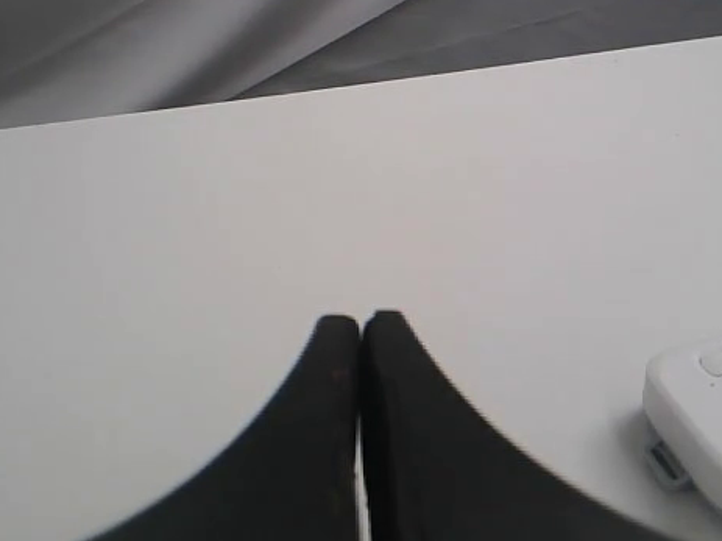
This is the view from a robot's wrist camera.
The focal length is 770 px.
> Compute the depth of pixel (626, 276) in camera coordinates. (in m)
The depth is 0.407 m.
> Order pixel (254, 273) and pixel (61, 2) by distance to the camera: which is closest?
Pixel (254, 273) is closest.
> Tell me the distance between pixel (254, 273) and pixel (181, 95). (in m)
Estimated: 0.705 m.
> I'd like the distance from the camera to pixel (543, 491). (in m)
Maybe 0.071 m.
